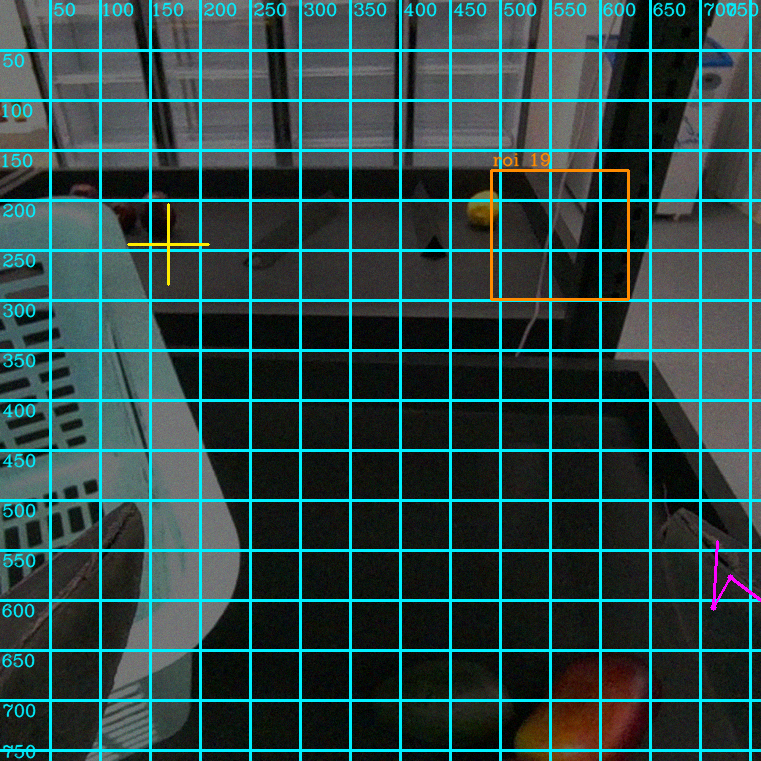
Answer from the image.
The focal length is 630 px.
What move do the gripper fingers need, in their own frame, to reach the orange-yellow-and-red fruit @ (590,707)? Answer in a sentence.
Travel 15.6 cm to the right, 33.6 cm down and 18.7 cm forward.
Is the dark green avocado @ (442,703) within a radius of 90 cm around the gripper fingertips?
Yes
